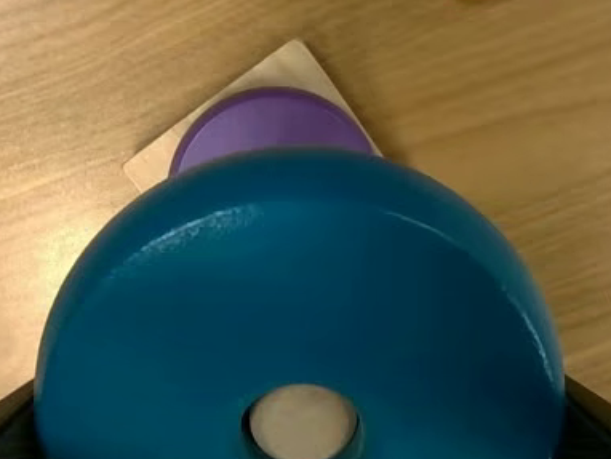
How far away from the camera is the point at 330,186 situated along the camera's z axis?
0.066 metres

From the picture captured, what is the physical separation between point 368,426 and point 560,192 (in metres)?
0.231

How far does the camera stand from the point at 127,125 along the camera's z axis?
0.821 ft

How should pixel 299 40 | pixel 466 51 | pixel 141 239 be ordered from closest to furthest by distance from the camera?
pixel 141 239, pixel 299 40, pixel 466 51

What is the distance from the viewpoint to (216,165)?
7.3 centimetres

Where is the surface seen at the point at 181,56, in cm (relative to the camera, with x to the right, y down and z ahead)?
(-4.9, -6.9, 24.6)

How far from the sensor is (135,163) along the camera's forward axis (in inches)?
9.22

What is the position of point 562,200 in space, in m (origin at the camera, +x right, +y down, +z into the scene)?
(0.113, -0.013, 0.276)

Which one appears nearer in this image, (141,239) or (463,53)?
(141,239)

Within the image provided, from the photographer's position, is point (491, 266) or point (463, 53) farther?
point (463, 53)

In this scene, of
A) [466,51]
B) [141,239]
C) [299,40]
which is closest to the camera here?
[141,239]

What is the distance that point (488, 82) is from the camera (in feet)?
0.853

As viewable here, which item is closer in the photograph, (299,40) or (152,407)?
(152,407)

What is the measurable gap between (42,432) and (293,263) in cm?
3.7

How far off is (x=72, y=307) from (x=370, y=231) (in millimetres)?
34

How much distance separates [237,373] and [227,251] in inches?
0.56

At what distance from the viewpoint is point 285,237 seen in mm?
65

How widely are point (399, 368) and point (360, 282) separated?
0.037 feet

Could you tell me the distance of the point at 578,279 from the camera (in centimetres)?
28.5

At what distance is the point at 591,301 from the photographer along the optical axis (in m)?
0.288

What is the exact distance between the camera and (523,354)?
70 millimetres

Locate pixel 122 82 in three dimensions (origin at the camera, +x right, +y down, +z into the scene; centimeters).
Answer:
(-7.3, -5.9, 24.6)
